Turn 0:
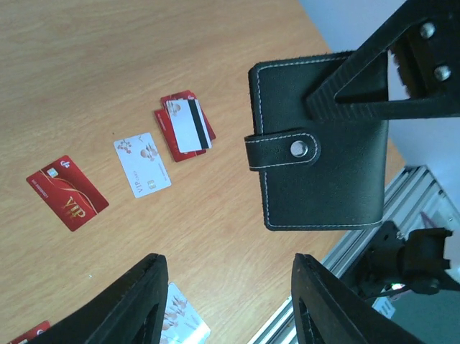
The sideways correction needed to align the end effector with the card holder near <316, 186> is 5.1 centimeters to the right.
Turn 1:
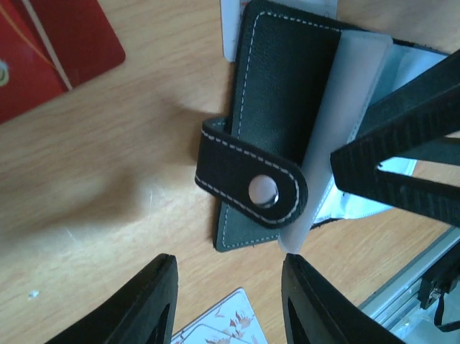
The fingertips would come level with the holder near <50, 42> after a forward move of 1.0 centimeters.
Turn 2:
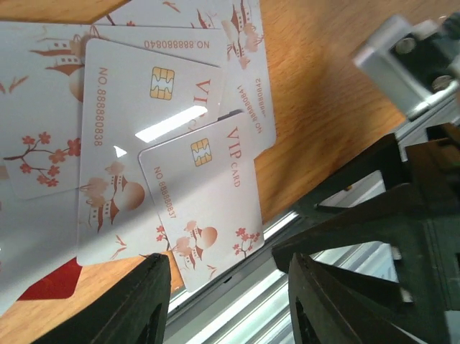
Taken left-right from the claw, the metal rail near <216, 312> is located 0.8 centimeters to the left.
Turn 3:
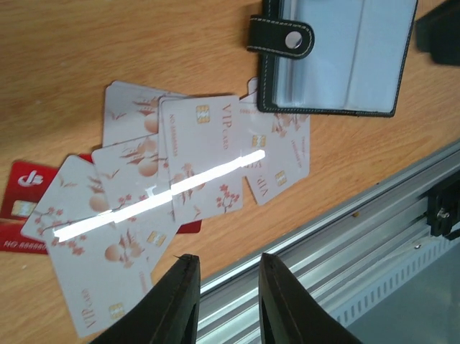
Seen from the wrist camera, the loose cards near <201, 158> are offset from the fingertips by 2.0 centimeters to the left.
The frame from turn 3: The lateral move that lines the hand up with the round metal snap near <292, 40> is 3.6 centimeters to the right.
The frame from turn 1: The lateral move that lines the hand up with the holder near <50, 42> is 4.8 centimeters to the left.
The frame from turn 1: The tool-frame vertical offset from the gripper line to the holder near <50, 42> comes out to 7.0 centimeters up.
